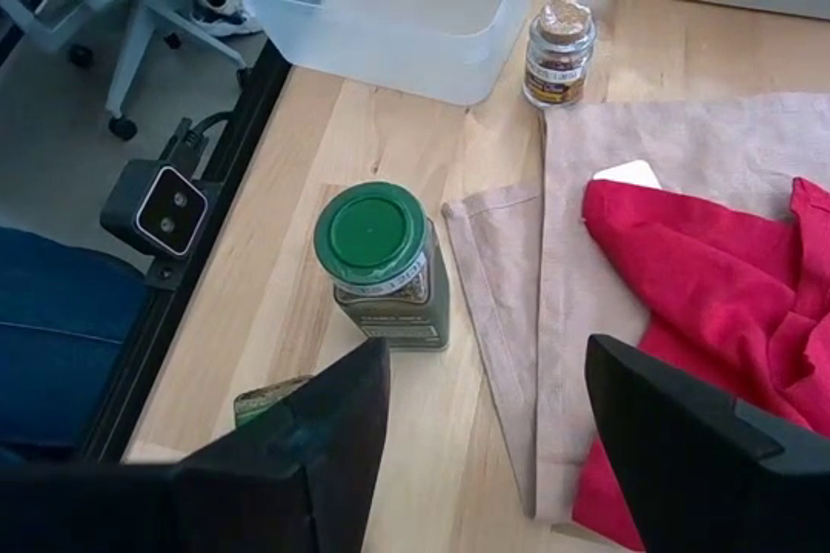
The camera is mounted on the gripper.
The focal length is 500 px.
Q: Align with the green-lidded jar seen at column 378, row 245: left or right?
A: left
Q: How far must you still advance to be level with the green-lidded jar seen at column 378, row 245? No need to be exact.
A: 9cm
